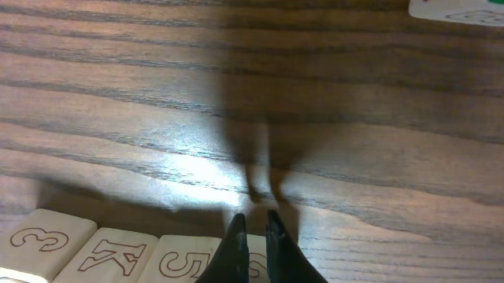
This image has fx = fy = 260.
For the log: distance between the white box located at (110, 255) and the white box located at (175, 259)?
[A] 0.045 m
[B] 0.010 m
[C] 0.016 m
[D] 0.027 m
D
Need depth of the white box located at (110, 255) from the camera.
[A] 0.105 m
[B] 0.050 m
A
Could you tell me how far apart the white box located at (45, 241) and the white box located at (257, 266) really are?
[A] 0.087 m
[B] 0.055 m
A
